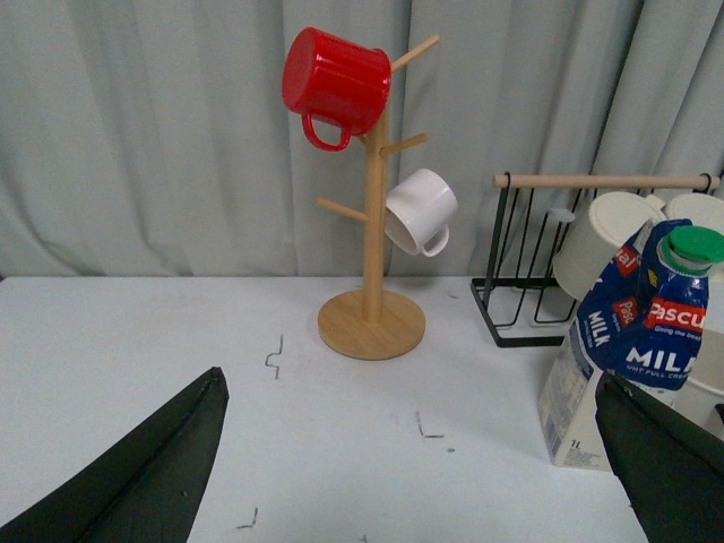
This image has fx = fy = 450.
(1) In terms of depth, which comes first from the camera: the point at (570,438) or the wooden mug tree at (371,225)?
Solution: the point at (570,438)
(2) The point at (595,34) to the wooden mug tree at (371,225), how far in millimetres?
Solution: 301 mm
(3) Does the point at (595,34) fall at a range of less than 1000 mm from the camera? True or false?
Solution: true
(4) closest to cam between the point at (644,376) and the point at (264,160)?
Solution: the point at (644,376)
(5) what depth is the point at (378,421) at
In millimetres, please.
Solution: 417 mm
